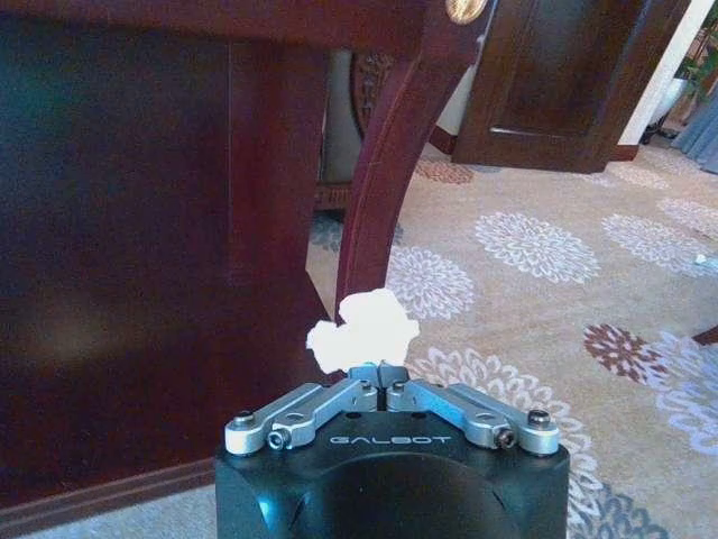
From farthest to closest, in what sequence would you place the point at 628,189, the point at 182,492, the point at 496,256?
the point at 628,189, the point at 496,256, the point at 182,492

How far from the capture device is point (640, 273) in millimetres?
1505

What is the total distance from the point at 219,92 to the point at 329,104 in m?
0.43

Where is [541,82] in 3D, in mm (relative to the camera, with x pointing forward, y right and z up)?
(1928, 828, 839)

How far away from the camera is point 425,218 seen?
1.58m

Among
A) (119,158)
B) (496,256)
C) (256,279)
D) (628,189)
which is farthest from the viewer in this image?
(628,189)

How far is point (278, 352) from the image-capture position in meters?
0.88

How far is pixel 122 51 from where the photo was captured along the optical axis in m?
0.68

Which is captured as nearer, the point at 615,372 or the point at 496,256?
the point at 615,372

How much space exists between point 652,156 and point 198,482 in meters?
3.11

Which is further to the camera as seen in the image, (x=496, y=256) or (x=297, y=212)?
(x=496, y=256)

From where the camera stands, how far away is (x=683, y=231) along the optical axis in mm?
1859

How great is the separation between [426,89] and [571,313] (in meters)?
1.02

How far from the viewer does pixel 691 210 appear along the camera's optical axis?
208.5 cm

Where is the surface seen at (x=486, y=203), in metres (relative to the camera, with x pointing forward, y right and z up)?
(1.774, 0.535, 0.276)

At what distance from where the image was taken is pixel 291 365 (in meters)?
0.85

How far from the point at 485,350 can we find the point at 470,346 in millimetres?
36

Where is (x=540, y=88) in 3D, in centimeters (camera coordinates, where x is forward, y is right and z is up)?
(194.2, 82.9, 82.0)

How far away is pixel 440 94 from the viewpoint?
18.44 inches

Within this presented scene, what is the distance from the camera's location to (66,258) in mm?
842

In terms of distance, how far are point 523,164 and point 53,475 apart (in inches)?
84.66

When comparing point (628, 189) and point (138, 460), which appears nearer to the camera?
point (138, 460)

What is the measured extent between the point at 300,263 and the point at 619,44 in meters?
1.81
